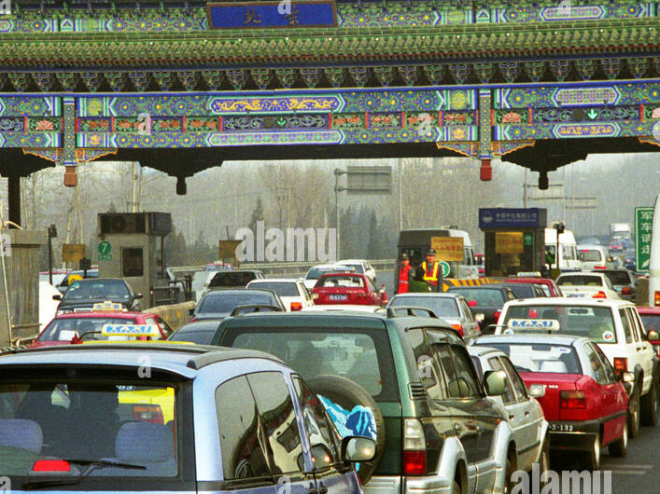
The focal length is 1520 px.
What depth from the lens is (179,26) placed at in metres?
45.3

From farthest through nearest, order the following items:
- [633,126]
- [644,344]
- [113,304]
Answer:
[633,126] > [113,304] > [644,344]

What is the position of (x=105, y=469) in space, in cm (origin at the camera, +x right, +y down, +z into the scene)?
(-98, 97, 657)

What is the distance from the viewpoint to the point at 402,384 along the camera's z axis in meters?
10.1

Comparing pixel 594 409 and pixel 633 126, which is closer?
pixel 594 409

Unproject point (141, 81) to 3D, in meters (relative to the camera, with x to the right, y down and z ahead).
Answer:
(-5.42, -4.76, 43.60)

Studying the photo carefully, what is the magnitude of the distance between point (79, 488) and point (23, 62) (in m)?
37.7

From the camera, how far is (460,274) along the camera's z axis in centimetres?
6290

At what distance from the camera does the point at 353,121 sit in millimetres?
42903

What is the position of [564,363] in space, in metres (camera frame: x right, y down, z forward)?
(2.71, 1.36, 17.63)

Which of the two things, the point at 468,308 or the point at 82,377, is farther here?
the point at 468,308

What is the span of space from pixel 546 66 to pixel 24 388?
121 feet

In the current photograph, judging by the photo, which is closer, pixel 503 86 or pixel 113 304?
pixel 113 304

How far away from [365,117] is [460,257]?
18379mm

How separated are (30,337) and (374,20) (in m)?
22.3

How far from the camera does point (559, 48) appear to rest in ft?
137

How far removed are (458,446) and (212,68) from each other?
33.4m

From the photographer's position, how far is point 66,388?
6.87 m

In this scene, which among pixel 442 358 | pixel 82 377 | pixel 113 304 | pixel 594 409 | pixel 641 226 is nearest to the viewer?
pixel 82 377

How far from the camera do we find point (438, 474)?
33.4 ft

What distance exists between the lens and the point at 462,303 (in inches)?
1212

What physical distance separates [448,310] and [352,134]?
13156mm

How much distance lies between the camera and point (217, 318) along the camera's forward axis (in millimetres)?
24434
